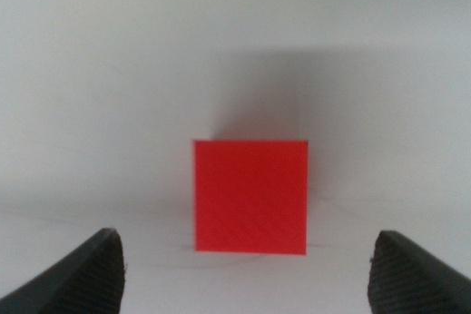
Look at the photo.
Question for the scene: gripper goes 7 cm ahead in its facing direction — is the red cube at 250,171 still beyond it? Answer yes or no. No
